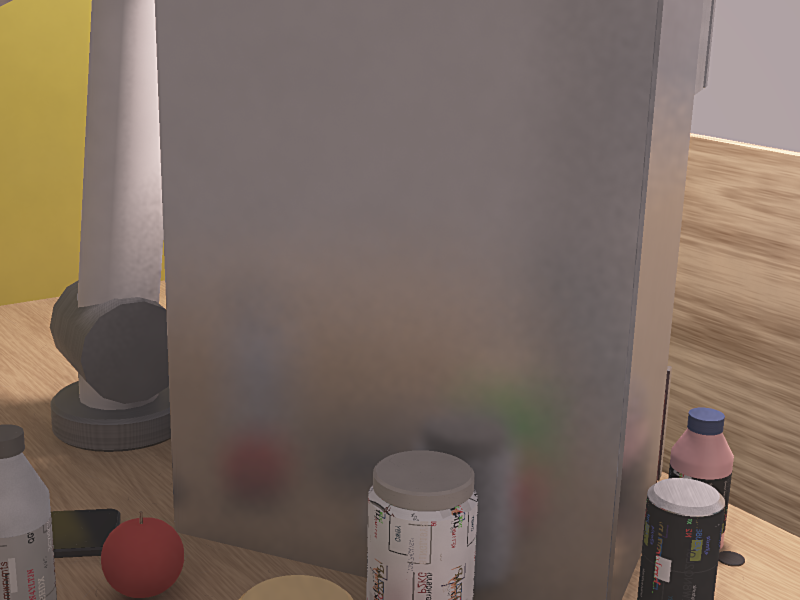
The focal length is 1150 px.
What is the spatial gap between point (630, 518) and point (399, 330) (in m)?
0.237

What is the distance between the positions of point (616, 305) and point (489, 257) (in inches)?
3.79

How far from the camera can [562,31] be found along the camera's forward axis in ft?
2.491

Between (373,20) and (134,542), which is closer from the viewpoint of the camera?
(373,20)

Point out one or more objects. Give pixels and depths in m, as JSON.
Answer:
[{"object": "jar", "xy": [421, 528], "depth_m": 0.803}]

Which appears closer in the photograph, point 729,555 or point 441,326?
point 441,326

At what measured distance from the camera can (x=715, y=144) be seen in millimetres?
1379

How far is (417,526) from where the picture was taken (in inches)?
31.60

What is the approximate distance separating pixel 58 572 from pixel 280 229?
33.7 centimetres

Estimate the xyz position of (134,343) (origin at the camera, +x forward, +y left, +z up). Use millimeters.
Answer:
(1140, 264, -43)

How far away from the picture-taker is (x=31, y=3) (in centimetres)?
152.8

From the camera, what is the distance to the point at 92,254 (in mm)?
1133

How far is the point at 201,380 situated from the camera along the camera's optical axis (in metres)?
0.948

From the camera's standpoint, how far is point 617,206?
77.6cm

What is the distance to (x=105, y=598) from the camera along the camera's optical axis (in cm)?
89.8

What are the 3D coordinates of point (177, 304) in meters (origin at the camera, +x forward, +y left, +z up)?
(0.937, 0.182, -0.004)

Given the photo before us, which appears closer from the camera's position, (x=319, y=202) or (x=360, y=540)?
(x=319, y=202)

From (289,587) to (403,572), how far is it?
0.125m
